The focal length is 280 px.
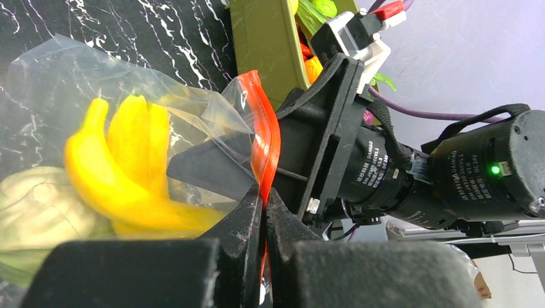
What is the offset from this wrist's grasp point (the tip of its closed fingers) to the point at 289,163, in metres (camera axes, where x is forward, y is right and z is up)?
(0.019, 0.015, 0.014)

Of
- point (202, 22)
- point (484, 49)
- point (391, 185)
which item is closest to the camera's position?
point (391, 185)

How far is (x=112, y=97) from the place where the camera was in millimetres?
344

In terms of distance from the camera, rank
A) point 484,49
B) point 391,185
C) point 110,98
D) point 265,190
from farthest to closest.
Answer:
1. point 484,49
2. point 110,98
3. point 391,185
4. point 265,190

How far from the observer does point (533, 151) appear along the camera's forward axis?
5.19 inches

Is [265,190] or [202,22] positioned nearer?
[265,190]

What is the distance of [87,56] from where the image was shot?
1.110 feet

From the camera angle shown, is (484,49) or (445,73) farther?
(445,73)

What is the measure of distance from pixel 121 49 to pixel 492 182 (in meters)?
0.423

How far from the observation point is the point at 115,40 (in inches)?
14.62

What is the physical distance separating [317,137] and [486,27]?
0.627 metres

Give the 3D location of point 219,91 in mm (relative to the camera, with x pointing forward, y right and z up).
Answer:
(484, -84, 114)

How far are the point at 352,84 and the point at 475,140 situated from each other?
76mm

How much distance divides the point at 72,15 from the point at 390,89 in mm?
663

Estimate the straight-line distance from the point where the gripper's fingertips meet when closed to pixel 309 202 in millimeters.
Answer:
32

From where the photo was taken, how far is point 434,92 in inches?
25.69

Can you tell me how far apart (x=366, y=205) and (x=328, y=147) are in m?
0.065

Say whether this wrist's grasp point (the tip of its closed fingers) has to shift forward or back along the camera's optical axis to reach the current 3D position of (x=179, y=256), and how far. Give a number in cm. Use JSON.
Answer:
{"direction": "back", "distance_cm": 11.6}

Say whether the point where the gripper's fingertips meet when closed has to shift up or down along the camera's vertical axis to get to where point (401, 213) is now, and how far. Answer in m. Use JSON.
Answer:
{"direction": "down", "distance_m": 0.023}

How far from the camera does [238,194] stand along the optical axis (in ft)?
0.527

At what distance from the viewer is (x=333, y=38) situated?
0.213 m

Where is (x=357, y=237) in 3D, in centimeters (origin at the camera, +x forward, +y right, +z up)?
(66.9, 21.8, -19.5)

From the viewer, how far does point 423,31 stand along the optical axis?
2.039 ft

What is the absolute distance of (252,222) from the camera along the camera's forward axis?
94 millimetres

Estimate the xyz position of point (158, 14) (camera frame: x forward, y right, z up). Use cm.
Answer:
(43.5, -17.2, 22.5)

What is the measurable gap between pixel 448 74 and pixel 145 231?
0.694 meters

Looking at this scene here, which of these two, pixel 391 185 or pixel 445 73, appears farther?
pixel 445 73
